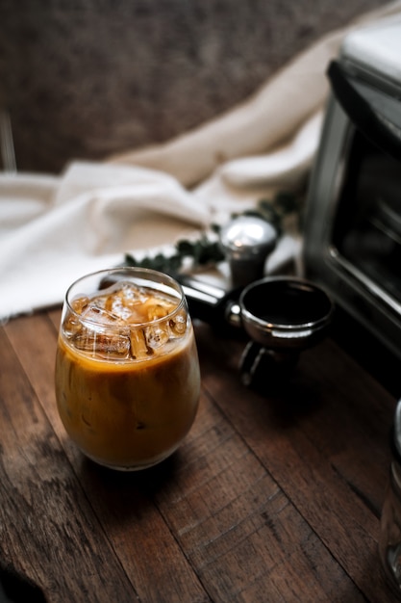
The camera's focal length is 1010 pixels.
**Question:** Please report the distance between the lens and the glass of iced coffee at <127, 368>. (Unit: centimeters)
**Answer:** 59.6 centimeters

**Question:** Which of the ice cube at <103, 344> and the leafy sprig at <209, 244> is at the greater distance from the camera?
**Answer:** the leafy sprig

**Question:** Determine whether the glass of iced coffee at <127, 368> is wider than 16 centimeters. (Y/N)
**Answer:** N

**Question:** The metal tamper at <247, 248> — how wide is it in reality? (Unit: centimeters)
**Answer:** 5.4 centimeters

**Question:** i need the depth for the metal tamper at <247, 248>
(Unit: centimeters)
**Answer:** 76.3 centimeters

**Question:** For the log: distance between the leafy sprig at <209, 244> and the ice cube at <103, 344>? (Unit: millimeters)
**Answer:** 266 millimeters

